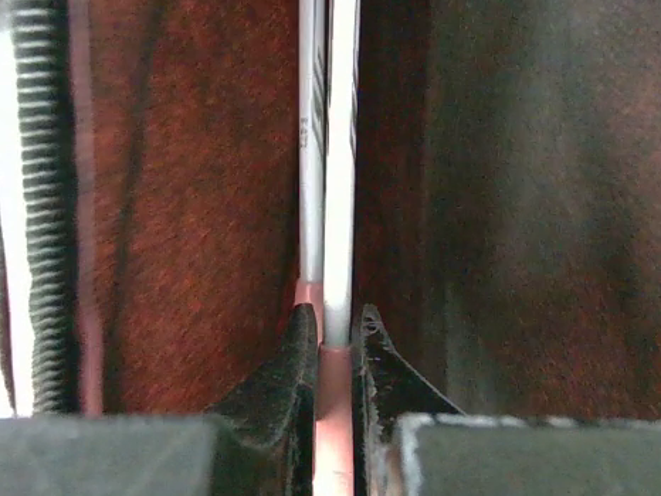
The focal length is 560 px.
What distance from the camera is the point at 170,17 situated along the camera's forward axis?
0.348ft

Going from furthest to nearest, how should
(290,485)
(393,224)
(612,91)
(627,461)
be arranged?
(393,224)
(612,91)
(290,485)
(627,461)

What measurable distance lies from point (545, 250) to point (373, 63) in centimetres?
7.6

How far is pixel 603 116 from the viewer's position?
13.5cm

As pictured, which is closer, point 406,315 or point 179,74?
point 179,74

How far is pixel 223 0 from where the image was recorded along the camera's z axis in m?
0.119

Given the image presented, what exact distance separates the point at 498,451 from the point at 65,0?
8.7 centimetres

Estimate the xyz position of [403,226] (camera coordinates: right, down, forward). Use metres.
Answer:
(0.024, -0.007, 0.181)

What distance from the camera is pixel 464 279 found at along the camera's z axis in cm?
17.4

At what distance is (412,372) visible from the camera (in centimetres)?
9.7

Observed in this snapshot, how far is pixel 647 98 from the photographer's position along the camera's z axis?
0.126 meters

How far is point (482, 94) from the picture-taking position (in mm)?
161

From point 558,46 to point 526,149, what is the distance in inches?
1.09

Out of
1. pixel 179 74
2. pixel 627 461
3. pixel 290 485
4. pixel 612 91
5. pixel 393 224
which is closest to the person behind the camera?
pixel 627 461

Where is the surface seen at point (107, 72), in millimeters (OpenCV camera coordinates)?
(-38, -29, 94)

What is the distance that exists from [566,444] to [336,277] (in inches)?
3.88

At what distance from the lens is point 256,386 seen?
0.298 feet

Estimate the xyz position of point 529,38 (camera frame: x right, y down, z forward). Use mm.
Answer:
(54, -57, 149)

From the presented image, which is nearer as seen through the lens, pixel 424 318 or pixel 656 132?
pixel 656 132

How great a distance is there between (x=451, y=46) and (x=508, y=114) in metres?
0.028

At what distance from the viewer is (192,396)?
4.77 inches

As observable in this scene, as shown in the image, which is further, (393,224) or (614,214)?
(393,224)

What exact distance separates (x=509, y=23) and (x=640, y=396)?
0.104 meters
